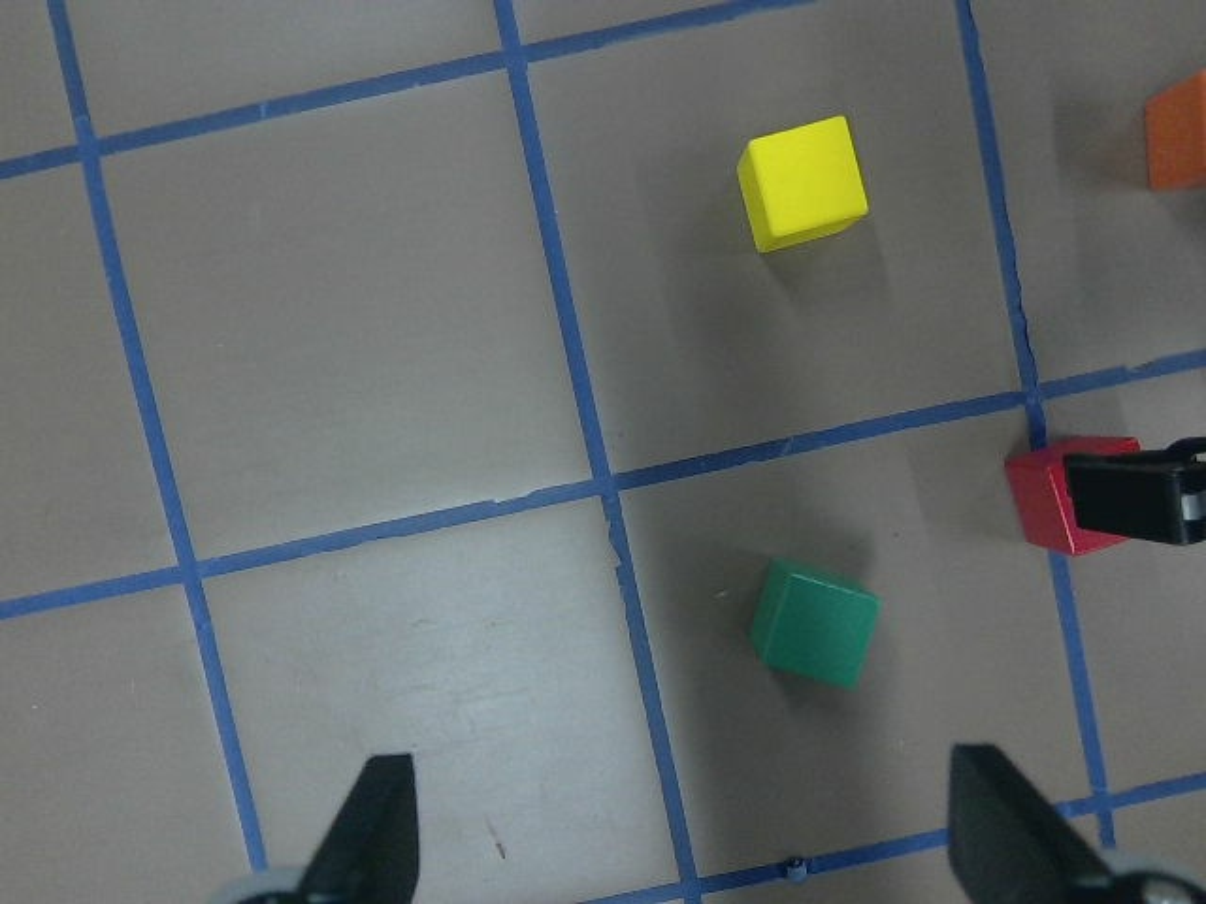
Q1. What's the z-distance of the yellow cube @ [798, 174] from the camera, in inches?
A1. Roughly 16.9 in from the viewpoint.

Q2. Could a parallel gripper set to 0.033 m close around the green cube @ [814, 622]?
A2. no

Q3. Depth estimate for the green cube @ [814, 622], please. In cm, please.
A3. 44.2 cm, roughly.

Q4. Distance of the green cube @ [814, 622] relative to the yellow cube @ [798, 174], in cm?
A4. Estimated: 22.4 cm.

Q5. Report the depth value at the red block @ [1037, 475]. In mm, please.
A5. About 453 mm from the camera.

